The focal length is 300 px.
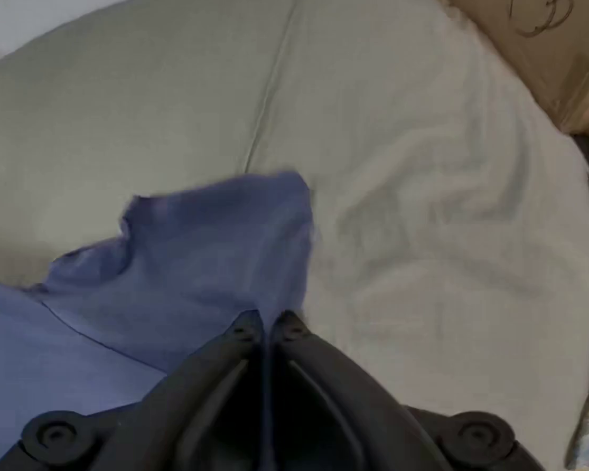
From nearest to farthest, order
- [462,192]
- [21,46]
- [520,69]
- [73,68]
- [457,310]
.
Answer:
[457,310]
[462,192]
[520,69]
[73,68]
[21,46]

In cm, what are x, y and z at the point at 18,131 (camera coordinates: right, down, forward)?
(-44.6, -15.1, 32.3)

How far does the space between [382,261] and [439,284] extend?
4.9cm

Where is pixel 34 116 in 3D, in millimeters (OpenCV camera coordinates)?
(-420, -178, 333)

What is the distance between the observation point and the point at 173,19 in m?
0.411

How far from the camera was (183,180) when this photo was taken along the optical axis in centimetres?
26.0

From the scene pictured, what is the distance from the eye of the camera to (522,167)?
0.250 m

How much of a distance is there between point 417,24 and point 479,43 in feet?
0.340

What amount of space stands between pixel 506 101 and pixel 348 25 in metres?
0.246

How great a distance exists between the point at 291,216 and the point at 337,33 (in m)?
0.292

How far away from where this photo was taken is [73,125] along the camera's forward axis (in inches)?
12.17

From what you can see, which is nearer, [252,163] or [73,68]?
[252,163]

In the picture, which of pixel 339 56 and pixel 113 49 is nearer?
pixel 339 56

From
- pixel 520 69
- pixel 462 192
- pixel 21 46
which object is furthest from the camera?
pixel 21 46

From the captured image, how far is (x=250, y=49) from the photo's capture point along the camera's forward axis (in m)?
0.341

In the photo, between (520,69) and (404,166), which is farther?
(520,69)

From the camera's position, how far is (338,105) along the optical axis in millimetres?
288

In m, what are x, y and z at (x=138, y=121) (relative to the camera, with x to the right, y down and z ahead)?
(-0.182, -0.129, 0.299)

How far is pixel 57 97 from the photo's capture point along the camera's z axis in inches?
13.62

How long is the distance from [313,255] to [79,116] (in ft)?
1.194

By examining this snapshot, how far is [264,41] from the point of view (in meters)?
0.348

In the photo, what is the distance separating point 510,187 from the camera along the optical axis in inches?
9.52

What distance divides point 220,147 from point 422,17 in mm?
396
